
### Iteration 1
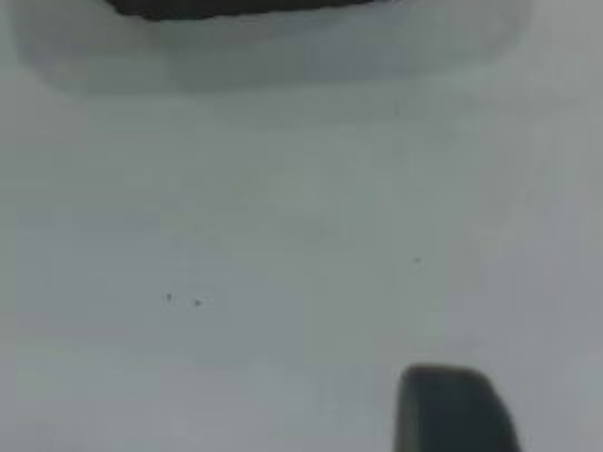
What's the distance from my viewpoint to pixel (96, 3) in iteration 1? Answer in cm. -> 51.9 centimetres

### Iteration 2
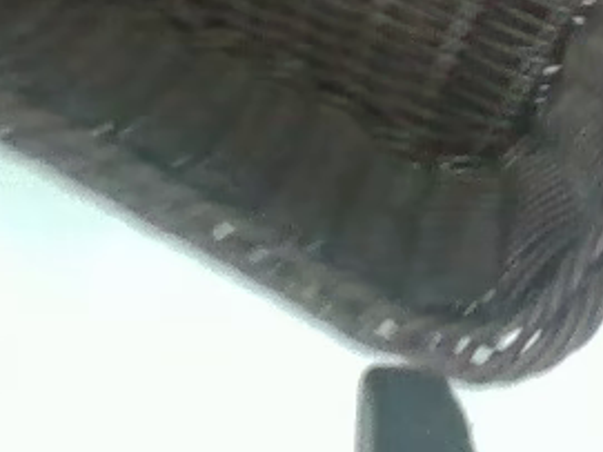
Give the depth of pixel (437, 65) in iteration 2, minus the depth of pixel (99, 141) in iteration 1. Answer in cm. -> -7.9 centimetres

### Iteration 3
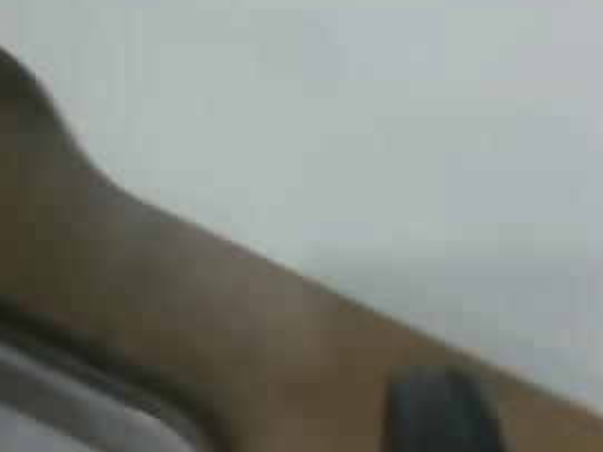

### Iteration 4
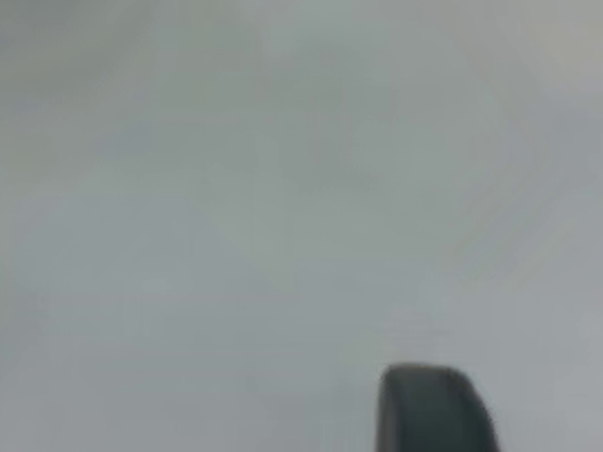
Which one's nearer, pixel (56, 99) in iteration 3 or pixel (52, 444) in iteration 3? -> Pixel (56, 99) in iteration 3
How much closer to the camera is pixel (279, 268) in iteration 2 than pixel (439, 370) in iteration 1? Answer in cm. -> 12.8 centimetres
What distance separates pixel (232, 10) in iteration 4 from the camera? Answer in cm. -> 47.0 centimetres
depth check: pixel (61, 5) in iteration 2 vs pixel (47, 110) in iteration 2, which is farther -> Pixel (61, 5) in iteration 2
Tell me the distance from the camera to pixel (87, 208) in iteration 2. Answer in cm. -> 46.0 centimetres
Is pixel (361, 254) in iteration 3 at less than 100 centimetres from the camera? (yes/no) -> Yes
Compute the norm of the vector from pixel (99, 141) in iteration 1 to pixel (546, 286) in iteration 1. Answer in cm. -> 16.6 centimetres
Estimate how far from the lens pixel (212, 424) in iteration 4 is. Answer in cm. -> 42.7 centimetres
